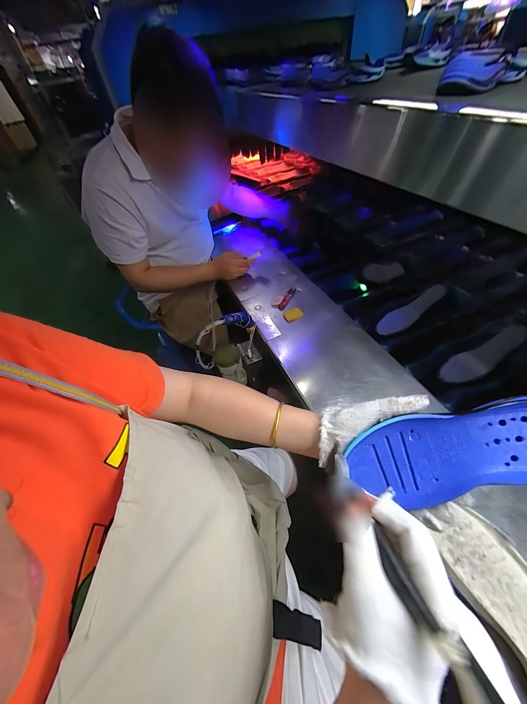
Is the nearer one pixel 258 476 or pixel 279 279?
pixel 258 476

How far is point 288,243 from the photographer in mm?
1073

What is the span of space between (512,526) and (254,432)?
0.423 metres

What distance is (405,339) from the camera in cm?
71.5

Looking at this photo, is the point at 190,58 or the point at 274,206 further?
the point at 274,206

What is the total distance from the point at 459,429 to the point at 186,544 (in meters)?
0.279

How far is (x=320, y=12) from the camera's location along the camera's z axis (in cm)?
116.6

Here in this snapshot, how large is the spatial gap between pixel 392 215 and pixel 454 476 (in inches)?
50.06

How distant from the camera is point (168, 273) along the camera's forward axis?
840 millimetres

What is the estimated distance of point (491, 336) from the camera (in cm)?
60.4

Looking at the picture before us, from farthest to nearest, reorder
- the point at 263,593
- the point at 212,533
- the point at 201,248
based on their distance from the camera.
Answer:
the point at 201,248
the point at 263,593
the point at 212,533

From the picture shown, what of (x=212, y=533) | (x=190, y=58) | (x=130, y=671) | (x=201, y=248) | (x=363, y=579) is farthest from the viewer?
(x=201, y=248)

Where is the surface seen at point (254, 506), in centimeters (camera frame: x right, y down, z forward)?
(-1.3, 22.9, 38.0)

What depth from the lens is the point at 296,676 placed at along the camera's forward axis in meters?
0.352

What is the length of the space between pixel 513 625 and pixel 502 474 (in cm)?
23.4

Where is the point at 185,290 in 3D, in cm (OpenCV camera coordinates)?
(-28.6, -22.7, 94.2)

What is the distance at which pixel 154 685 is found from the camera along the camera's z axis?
136 mm

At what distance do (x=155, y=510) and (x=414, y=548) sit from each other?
187 millimetres

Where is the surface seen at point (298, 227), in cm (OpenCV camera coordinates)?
(13.7, -49.2, 101.2)

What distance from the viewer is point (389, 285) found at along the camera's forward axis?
85.3 cm

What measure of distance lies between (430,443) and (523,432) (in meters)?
0.081

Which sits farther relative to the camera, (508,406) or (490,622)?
(490,622)

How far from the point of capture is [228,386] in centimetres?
36.0
